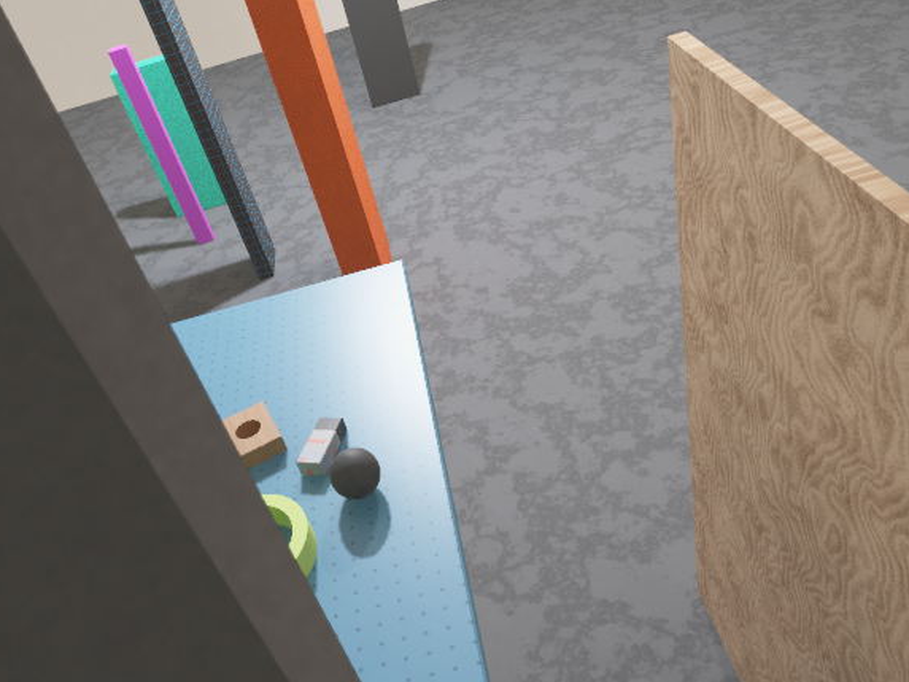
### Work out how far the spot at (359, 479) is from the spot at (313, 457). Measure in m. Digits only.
0.072

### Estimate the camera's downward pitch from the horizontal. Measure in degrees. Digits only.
36

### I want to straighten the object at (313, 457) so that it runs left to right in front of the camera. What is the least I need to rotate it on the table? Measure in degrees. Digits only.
75

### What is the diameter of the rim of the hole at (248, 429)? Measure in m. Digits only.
0.025

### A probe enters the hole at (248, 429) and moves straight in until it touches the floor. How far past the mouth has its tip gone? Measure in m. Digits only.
0.015

